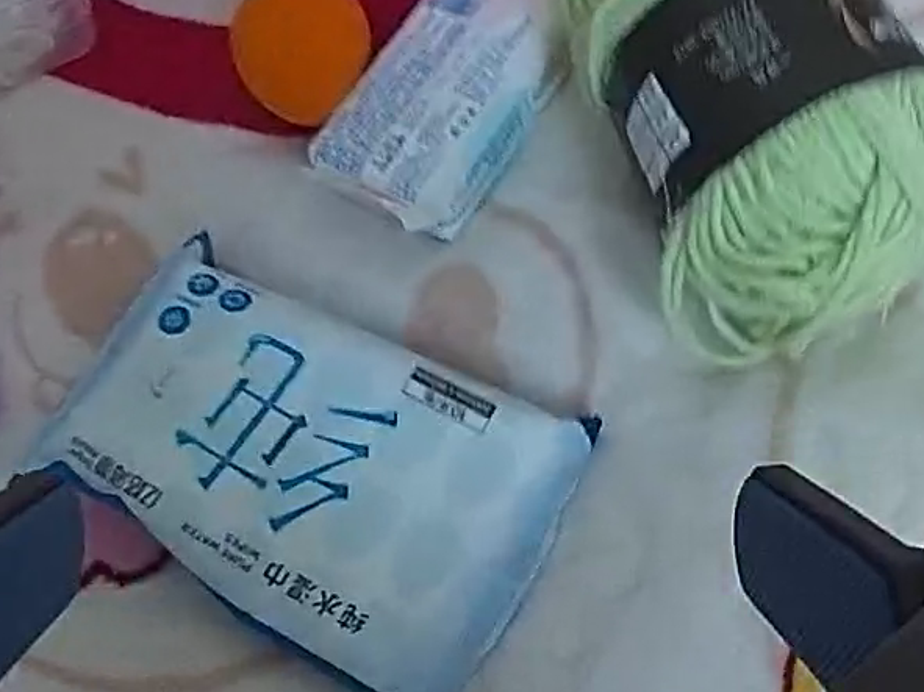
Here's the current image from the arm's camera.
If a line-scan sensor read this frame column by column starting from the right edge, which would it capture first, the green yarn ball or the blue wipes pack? the green yarn ball
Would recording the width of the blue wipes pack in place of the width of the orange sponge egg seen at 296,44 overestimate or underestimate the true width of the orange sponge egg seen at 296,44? overestimate
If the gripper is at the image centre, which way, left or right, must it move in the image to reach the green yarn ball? right
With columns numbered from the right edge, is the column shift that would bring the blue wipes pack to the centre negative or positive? negative
